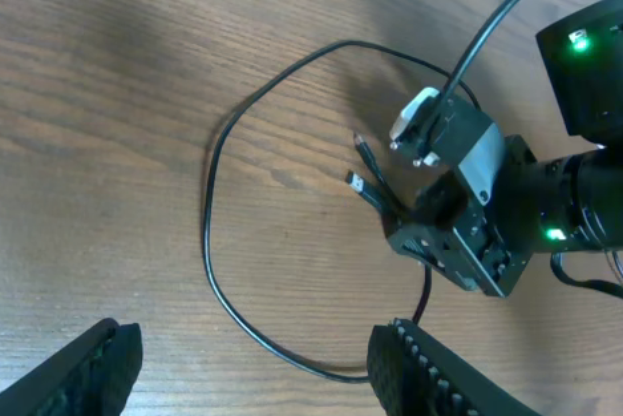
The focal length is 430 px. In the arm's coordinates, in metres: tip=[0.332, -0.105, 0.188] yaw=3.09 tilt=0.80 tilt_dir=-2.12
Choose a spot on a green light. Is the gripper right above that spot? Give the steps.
Green light: at (555, 235)
Spot straight below the gripper: (114, 307)
Error right in the picture ≈ 0.222 m
Error up in the picture ≈ 0.045 m
Picture right, in the arm's axes = (cos(yaw), sin(yaw)) = (cos(3.09), sin(3.09)) = (-0.999, 0.052)
Picture up, in the arm's axes = (-sin(yaw), cos(yaw)) = (-0.052, -0.999)
Move = error right * picture right + error up * picture up = 0.222 * (-0.999, 0.052) + 0.045 * (-0.052, -0.999) = (-0.224, -0.033) m
Target = tip + move = (0.332, -0.105) + (-0.224, -0.033) = (0.108, -0.138) m
Length of the move = sqrt((-0.224)^2 + (-0.033)^2) = 0.226 m
Lined up (within 0.02 m)? 0.226 >= 0.02, so no
